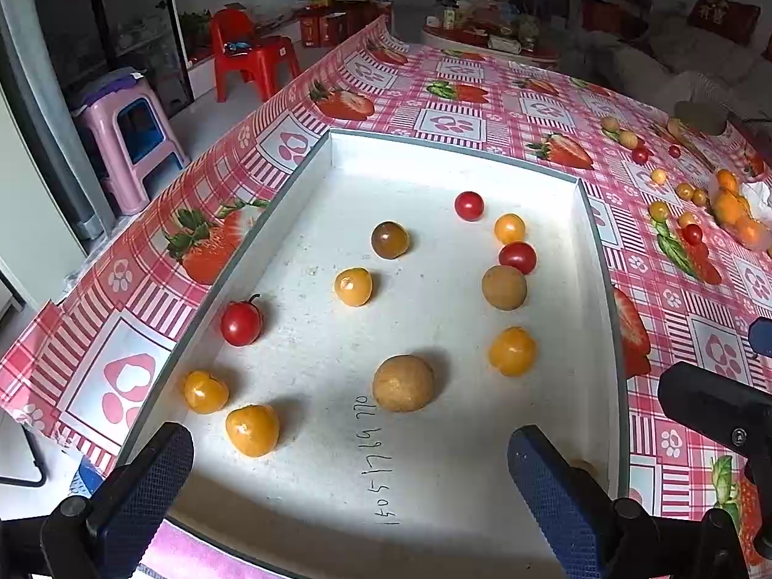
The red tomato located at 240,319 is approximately 2.2cm in width.
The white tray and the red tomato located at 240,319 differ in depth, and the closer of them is the white tray.
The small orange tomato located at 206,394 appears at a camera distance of 16.6cm.
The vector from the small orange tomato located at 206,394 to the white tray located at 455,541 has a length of 13.0cm.
